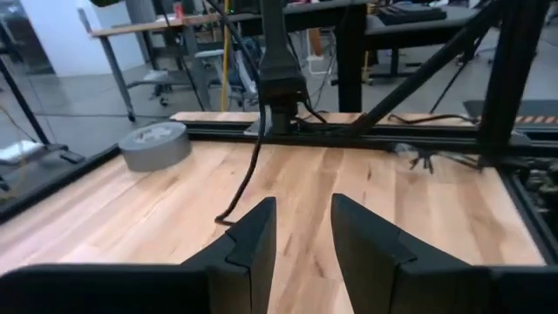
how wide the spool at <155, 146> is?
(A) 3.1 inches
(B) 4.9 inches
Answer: (B)
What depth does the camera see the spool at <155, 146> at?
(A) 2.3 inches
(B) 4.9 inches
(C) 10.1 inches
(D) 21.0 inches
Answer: (D)
